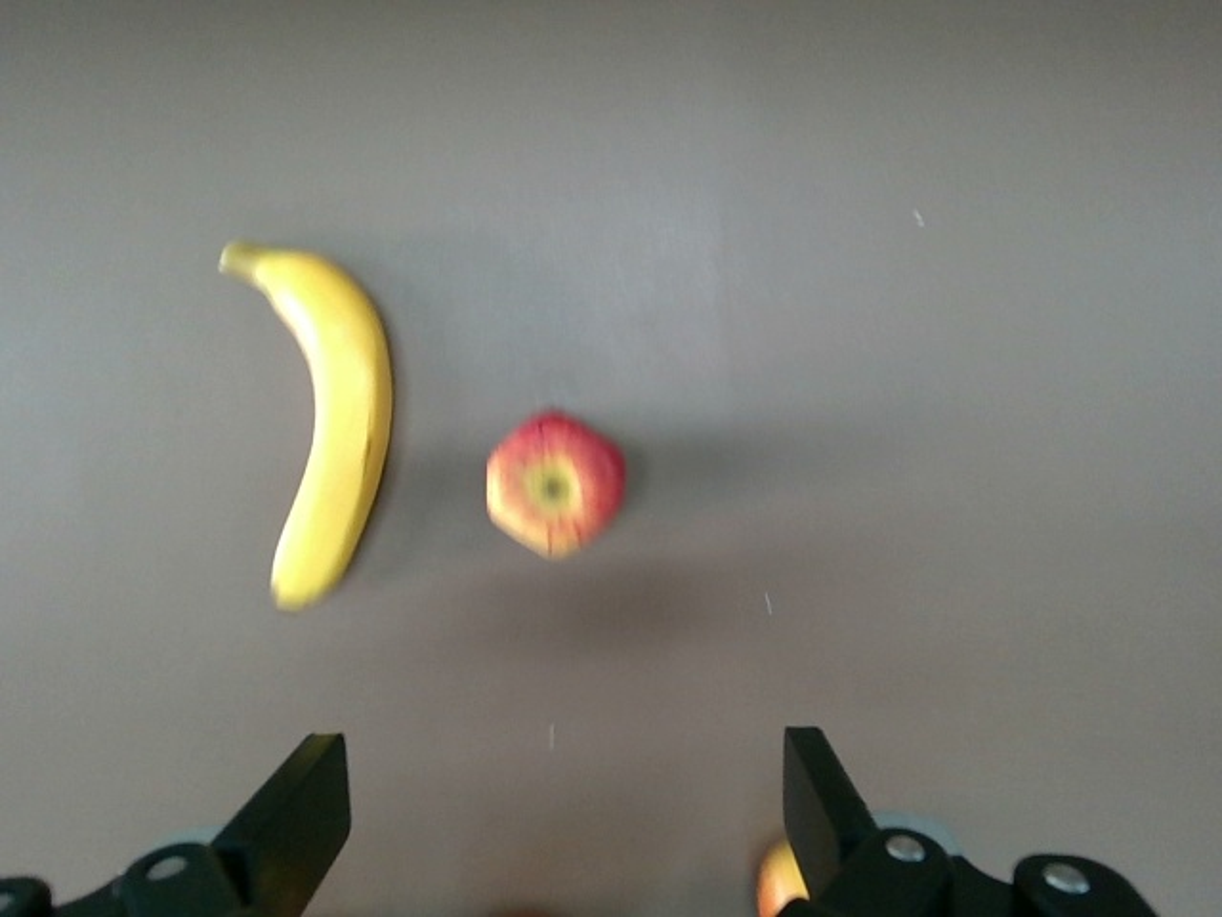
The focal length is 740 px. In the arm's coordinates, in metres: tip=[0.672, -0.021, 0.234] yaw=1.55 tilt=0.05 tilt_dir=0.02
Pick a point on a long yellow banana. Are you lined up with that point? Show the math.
Long yellow banana: at (335, 426)
Spot straight below the gripper: (595, 534)
Gap right in the image ≈ -0.130 m
Gap up in the image ≈ 0.054 m
Image right, in the arm's axes = (cos(yaw), sin(yaw)) = (cos(1.55), sin(1.55)) = (0.021, 1.000)
Image up, in the arm's axes = (-sin(yaw), cos(yaw)) = (-1.000, 0.021)
Move = gap right × image right + gap up × image up = -0.130 × (0.021, 1.000) + 0.054 × (-1.000, 0.021) = (-0.057, -0.129) m
Goal = tip + move = (0.672, -0.021) + (-0.057, -0.129) = (0.615, -0.150) m
Distance to move = √((-0.057)² + (-0.129)²) = 0.141 m
Lined up (within 0.02 m)? 0.141 ≥ 0.02, so no
